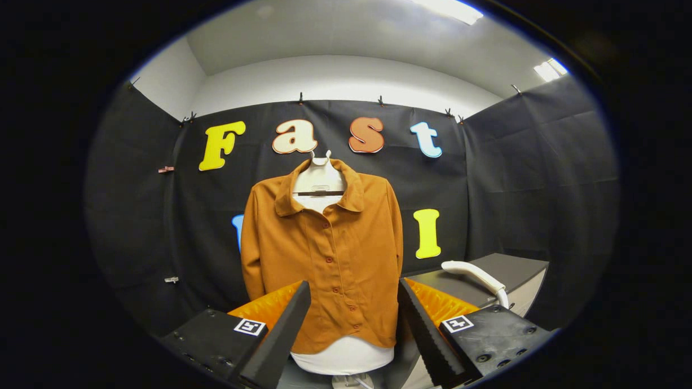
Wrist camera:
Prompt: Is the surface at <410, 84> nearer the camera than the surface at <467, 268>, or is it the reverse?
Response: the surface at <467, 268>

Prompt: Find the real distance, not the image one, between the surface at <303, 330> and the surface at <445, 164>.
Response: about 1.210 m

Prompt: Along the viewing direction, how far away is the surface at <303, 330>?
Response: about 0.328 m

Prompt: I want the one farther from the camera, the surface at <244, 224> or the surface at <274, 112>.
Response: the surface at <274, 112>

